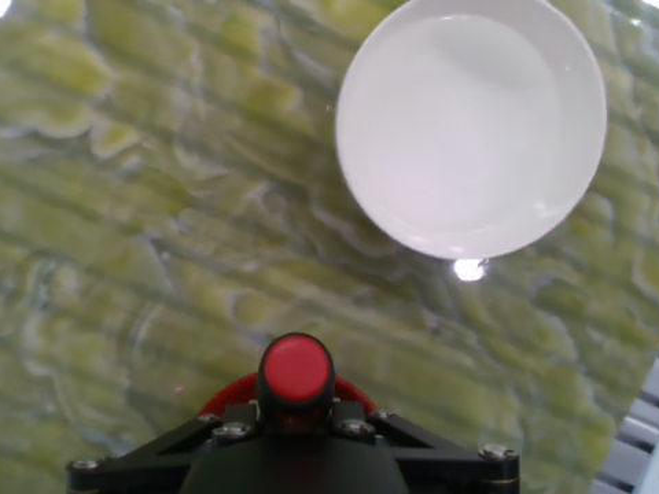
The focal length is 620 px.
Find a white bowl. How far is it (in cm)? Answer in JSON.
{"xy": [471, 114], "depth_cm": 47.3}
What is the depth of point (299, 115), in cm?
48.3
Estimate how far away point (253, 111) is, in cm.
48.0
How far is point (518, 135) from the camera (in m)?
0.47
